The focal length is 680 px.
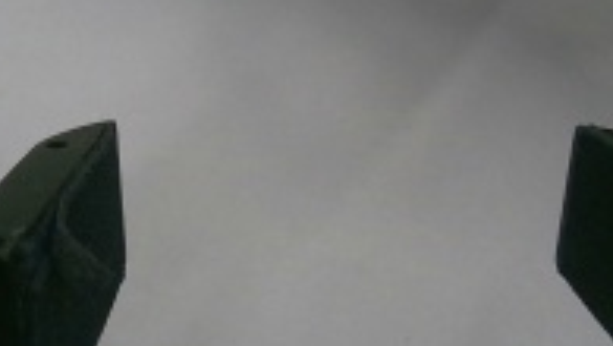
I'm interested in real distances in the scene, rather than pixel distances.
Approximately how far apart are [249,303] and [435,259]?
0.220ft

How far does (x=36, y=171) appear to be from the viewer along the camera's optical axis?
0.279 feet

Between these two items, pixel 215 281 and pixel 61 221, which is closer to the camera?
pixel 61 221

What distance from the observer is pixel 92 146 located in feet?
0.31

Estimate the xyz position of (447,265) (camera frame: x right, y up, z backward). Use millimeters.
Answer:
(45, -30, -224)

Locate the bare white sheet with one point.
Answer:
[237, 20]

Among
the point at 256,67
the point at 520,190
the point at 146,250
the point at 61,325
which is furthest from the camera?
the point at 520,190

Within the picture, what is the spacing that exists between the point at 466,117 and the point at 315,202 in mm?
82

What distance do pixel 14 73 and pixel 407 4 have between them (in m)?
0.16

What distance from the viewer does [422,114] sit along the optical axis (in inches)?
10.08

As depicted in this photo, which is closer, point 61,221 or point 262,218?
point 61,221

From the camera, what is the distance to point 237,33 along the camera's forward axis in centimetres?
23.9

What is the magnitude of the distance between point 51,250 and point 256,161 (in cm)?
14.0

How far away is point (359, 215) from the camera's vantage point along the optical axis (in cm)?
22.0

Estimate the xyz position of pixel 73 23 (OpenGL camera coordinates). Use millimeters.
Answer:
(-74, 48, -213)

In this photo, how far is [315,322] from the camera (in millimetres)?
194

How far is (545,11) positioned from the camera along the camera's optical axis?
12.76 inches

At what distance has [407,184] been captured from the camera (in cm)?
23.5
